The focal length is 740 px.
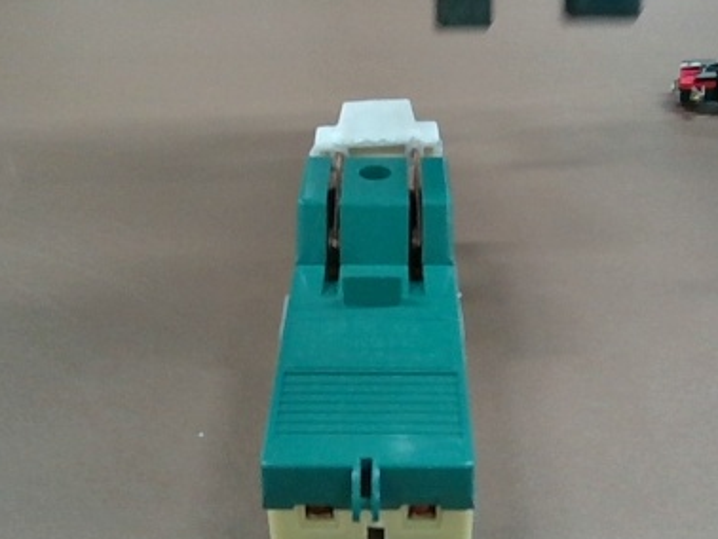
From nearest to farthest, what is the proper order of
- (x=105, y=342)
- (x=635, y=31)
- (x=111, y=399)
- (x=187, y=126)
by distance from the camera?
(x=111, y=399) < (x=105, y=342) < (x=187, y=126) < (x=635, y=31)

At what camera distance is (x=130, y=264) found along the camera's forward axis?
10.14 inches

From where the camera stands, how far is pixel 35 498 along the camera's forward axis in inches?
6.89

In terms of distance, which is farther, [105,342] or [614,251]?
[614,251]

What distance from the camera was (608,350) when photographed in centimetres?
21.4

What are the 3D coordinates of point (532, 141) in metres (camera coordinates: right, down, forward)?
(0.079, -0.058, 0.335)

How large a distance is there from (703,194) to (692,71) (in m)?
0.099

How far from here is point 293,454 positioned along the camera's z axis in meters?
0.147

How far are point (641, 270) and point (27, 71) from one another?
0.344 m

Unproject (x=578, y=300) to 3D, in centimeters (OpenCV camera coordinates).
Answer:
(7.1, 1.0, 23.5)

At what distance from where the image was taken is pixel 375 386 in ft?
0.530

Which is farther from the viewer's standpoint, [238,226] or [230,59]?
[230,59]

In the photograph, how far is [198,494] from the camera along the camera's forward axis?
0.175 metres

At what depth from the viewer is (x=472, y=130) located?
1.133 feet

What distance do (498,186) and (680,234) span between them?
73 mm

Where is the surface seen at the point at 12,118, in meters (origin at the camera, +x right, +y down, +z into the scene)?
(-0.165, -0.072, 0.365)

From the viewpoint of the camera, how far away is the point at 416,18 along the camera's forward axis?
0.489m

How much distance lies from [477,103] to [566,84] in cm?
5.7

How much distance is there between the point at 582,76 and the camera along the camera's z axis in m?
0.399

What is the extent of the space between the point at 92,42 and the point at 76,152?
154 mm

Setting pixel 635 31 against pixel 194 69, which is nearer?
pixel 194 69

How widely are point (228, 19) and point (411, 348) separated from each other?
0.380 m

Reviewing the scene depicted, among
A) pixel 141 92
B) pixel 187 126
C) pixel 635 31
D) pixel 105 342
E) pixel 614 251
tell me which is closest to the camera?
pixel 105 342
